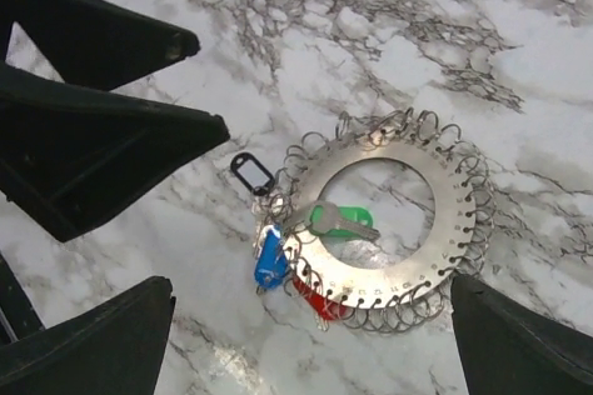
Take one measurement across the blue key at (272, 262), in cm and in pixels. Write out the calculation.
Physical span: about 4.1 cm
Edges: (265, 289), (281, 235)
Apparent span = sqrt((281 - 265)^2 + (289 - 235)^2) = 56 px
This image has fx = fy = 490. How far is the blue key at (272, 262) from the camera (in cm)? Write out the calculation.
Distance from the camera = focal length * physical span / apparent span = 490 * 4.1 / 56 = 35.9 cm
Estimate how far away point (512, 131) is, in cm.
34.7
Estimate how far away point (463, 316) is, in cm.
13.5
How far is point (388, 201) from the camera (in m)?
0.356
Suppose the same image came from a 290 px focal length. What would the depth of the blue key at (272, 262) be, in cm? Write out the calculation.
Distance from the camera = focal length * physical span / apparent span = 290 * 4.1 / 56 = 21.2 cm
